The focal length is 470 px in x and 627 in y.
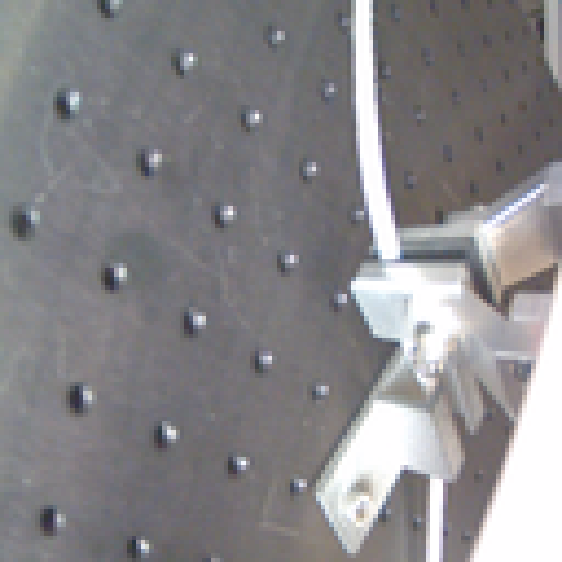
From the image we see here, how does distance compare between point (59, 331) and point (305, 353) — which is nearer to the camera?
point (59, 331)

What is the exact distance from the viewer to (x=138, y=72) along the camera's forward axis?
0.387ft

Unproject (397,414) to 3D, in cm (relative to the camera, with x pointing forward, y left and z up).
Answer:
(16.0, -4.2, -3.5)

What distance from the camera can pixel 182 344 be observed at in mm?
125

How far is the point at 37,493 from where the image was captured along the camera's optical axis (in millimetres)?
101

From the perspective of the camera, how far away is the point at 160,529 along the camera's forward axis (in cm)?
12.0

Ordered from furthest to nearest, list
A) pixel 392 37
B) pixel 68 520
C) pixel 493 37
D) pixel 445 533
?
1. pixel 493 37
2. pixel 445 533
3. pixel 392 37
4. pixel 68 520

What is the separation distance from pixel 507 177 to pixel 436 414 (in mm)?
146

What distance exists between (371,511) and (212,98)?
123mm

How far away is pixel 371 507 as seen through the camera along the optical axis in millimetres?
165

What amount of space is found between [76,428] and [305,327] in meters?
0.075

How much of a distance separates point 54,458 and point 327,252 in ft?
0.322

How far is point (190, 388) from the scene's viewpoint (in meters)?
0.127

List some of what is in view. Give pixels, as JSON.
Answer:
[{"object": "cable", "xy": [379, 177]}]

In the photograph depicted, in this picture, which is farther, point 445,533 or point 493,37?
point 493,37

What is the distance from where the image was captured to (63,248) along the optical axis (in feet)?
0.349

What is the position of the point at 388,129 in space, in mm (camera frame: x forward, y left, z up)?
(178, -44, 46)

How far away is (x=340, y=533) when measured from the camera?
158 mm
